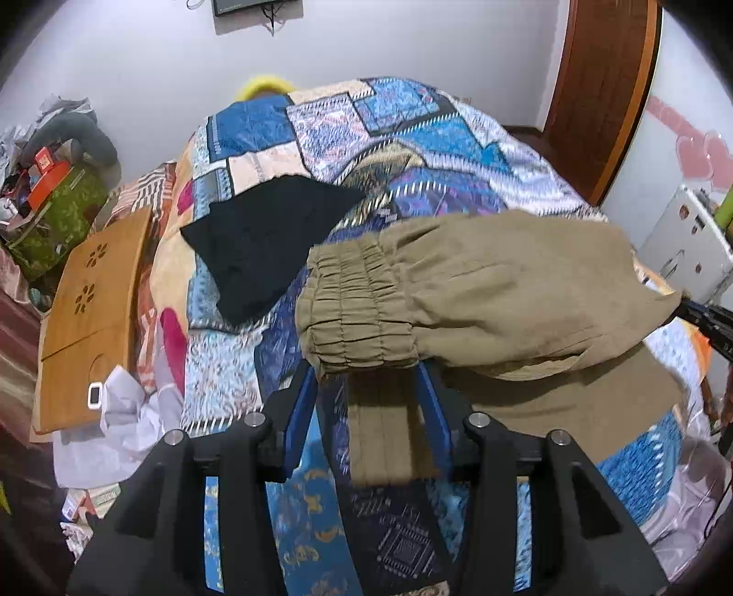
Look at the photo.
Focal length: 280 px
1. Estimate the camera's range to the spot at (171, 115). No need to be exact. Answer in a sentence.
The z-distance from the camera to the spot at (171, 115) is 912 millimeters.
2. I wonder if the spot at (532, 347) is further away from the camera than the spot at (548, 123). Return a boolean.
false
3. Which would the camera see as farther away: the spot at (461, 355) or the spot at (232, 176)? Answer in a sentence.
For the spot at (461, 355) versus the spot at (232, 176), the deeper object is the spot at (232, 176).
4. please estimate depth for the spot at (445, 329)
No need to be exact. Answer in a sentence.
The distance from the camera to the spot at (445, 329) comes out to 116 millimeters.
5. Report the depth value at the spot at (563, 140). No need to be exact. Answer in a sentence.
The distance between the lens and the spot at (563, 140) is 1573 millimeters.
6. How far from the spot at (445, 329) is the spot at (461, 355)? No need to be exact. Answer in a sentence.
The spot at (461, 355) and the spot at (445, 329) are 13 millimeters apart.
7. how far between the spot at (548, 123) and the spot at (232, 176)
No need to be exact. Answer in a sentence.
A string stretched from the spot at (548, 123) to the spot at (232, 176) would measure 2416 millimeters.
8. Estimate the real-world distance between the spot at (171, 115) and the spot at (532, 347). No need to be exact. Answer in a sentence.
A straight line from the spot at (171, 115) to the spot at (532, 347) would be 1606 millimeters long.
